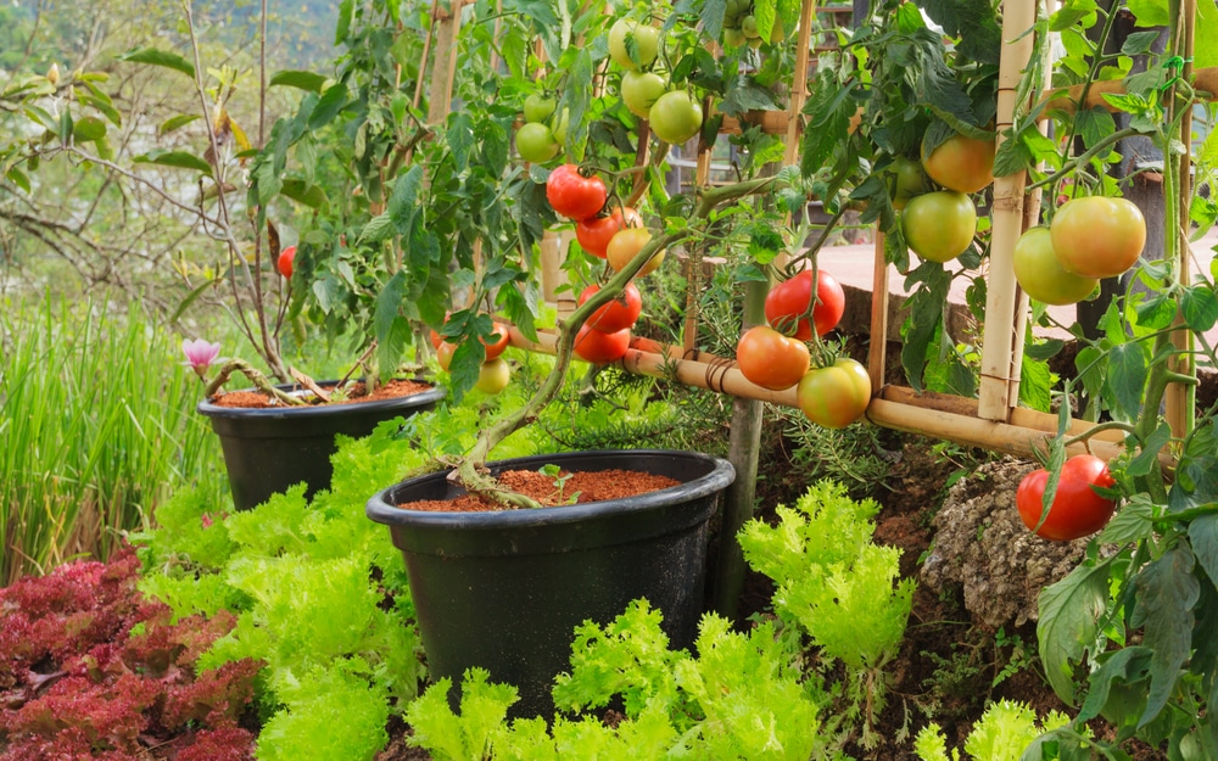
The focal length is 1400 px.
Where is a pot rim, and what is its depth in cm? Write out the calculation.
Position in the image: (558, 512)
Opposite edges: (364, 512), (733, 475)
Size in the image = √((733 - 364)² + (512 - 475)²) = 371 px
True size ≈ 32.9 cm
Distance from the camera = focal length · true size / size in the image = 1400 · 32.9 / 371 = 124.2 cm
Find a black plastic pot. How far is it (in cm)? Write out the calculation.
Position in the image: (553, 566)
Opposite edges: (414, 603), (714, 512)
Size in the image = √((714 - 414)² + (603 - 512)²) = 313 px
True size ≈ 28.4 cm
Distance from the camera = focal length · true size / size in the image = 1400 · 28.4 / 313 = 127.0 cm
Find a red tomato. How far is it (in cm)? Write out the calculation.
Position in the image: (1067, 499)
Opposite edges: (1020, 516), (1115, 482)
Size in the image = √((1115 - 1020)² + (516 - 482)²) = 101 px
True size ≈ 6.8 cm
Distance from the camera = focal length · true size / size in the image = 1400 · 6.8 / 101 = 94.3 cm
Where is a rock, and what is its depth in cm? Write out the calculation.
Position in the image: (994, 548)
Opposite edges: (971, 476), (1021, 625)
Size in the image = √((1021 - 971)² + (625 - 476)²) = 157 px
True size ≈ 12.8 cm
Distance from the camera = focal length · true size / size in the image = 1400 · 12.8 / 157 = 114.1 cm
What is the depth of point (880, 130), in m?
1.107
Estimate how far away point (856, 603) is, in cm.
115.6
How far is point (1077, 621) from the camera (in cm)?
86.1
